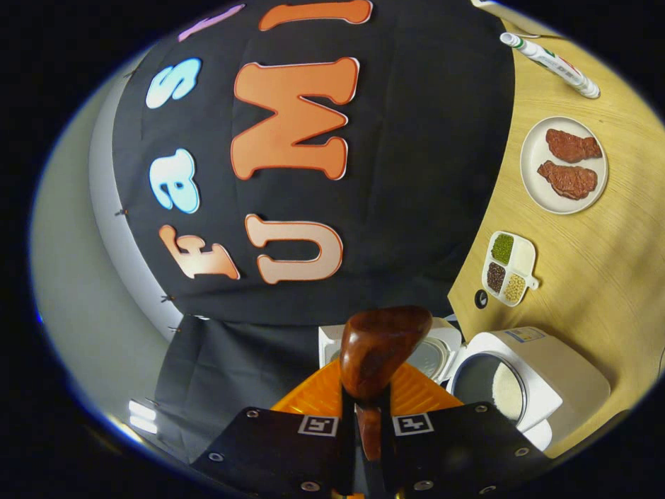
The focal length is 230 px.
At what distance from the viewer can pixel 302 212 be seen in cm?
63.8

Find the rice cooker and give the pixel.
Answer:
[548,379]

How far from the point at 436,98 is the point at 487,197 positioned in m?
0.366

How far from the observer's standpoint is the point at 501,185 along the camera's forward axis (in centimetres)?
44.4

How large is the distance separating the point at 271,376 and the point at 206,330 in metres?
0.543

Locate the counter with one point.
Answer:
[615, 277]

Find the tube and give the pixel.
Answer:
(550,64)

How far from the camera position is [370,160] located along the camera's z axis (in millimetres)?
518

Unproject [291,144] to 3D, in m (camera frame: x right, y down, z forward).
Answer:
(-0.107, -0.289, 0.496)

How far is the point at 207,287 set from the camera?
928mm

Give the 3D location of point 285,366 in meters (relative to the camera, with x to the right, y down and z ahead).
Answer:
(-0.214, 0.549, 0.820)

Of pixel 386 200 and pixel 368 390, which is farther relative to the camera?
pixel 386 200

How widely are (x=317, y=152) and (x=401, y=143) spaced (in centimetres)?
20.8

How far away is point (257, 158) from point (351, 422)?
0.610 meters

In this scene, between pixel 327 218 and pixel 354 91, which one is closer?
pixel 354 91

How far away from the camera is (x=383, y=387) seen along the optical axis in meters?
0.087

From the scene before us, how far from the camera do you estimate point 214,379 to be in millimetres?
772

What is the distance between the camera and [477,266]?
58.0 cm

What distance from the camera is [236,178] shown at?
0.570m
